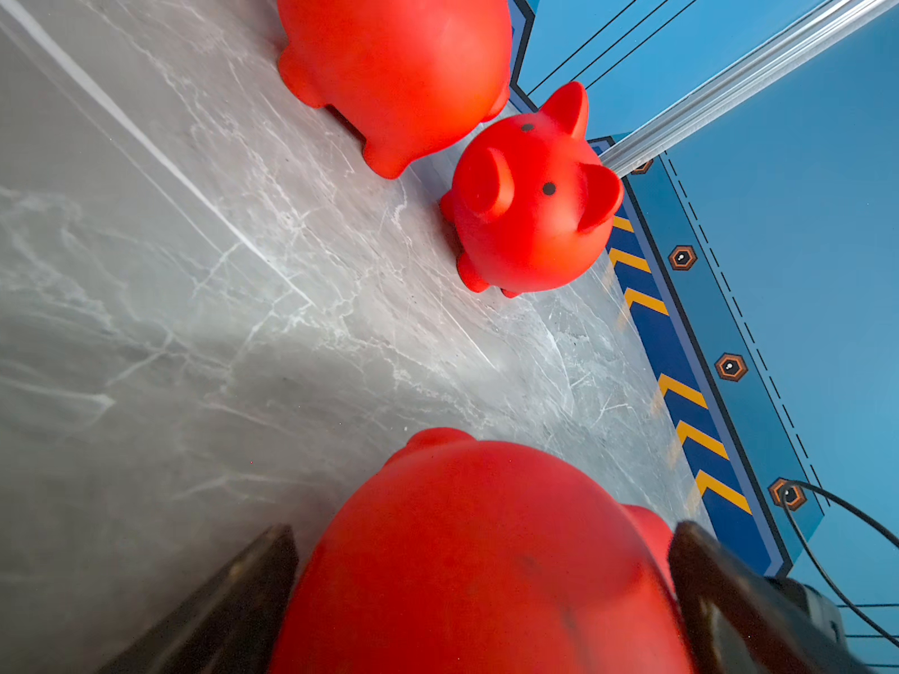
Suppose you drive the end effector forward by 30 cm. Would you still come up short of the gripped red piggy bank at column 408, row 64?
nope
How deep is the pig at column 532, row 200 relative to the fingertips, in the gripper's pointing direction? Give it in cm.
14.9 cm
State the lateral offset of the pig at column 532, row 200 with respect to the gripper tips. Give it in cm.
2.6 cm to the right
Determine the left-right offset of the gripped red piggy bank at column 408, row 64 from the fingertips. Give it in cm.
3.4 cm to the left
Does pointing the jaws straight at the pig at column 532, row 200 require an upward or a downward shift in the gripper camera image?
up
